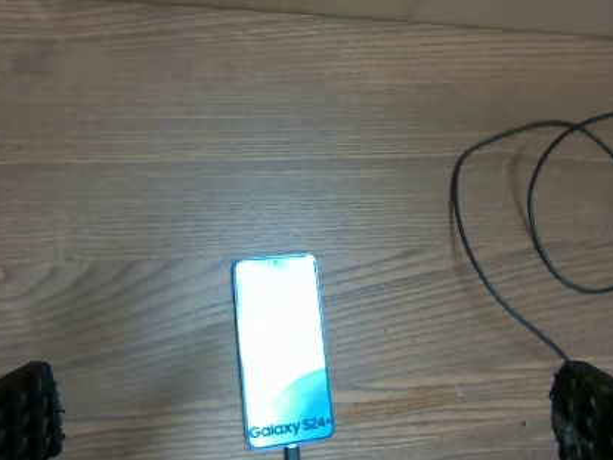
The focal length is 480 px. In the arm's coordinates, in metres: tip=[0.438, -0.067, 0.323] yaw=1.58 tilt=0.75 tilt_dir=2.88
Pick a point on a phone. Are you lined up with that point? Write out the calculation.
Phone: pixel (278, 302)
Where the gripper would land if lowered straight down: (193, 355)
Gap right in the image ≈ 0.069 m
Gap up in the image ≈ 0.045 m
Image right, in the arm's axes = (cos(yaw), sin(yaw)) = (cos(1.58), sin(1.58)) = (-0.009, 1.000)
Image up, in the arm's axes = (-sin(yaw), cos(yaw)) = (-1.000, -0.009)
Move = gap right × image right + gap up × image up = 0.069 × (-0.009, 1.000) + 0.045 × (-1.000, -0.009) = (-0.046, 0.069) m
Goal = tip + move = (0.438, -0.067) + (-0.046, 0.069) = (0.392, 0.002) m
Length of the move = √((-0.046)² + 0.069²) = 0.083 m
Lined up (within 0.02 m)? 0.083 ≥ 0.02, so no
